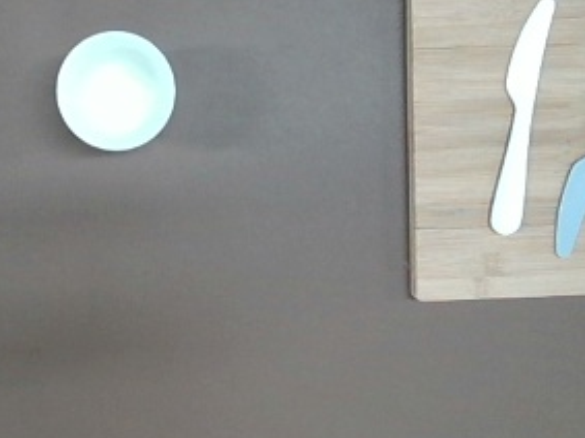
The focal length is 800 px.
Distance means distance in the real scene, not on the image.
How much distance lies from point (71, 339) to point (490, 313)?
1.052 feet

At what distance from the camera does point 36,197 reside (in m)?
0.582

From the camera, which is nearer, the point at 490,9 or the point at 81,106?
the point at 81,106

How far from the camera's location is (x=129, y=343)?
23.72 inches

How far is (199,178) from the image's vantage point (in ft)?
1.953

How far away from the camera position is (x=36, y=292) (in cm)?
58.9

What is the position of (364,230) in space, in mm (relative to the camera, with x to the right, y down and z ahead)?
(53, 8, 615)

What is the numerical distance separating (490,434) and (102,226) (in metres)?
0.340

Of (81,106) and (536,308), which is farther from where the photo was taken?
(536,308)

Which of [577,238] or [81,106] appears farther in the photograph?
[577,238]

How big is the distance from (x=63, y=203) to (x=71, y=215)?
11 millimetres

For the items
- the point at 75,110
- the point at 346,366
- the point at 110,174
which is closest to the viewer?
the point at 75,110

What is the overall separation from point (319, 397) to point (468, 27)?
0.297 metres

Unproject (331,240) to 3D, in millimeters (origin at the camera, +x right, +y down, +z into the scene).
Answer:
(28, 16, 612)

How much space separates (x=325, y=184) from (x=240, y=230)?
7.2cm

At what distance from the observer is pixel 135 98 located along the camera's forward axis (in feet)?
1.710

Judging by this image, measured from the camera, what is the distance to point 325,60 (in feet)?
1.958

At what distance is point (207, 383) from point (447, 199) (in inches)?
8.93

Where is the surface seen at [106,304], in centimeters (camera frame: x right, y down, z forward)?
(-14.2, 6.5, 59.7)

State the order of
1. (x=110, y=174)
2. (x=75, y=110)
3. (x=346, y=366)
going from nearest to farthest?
(x=75, y=110)
(x=110, y=174)
(x=346, y=366)

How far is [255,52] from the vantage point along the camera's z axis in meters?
0.590

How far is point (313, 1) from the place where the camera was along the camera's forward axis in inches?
23.25

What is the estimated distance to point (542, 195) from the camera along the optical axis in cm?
61.4
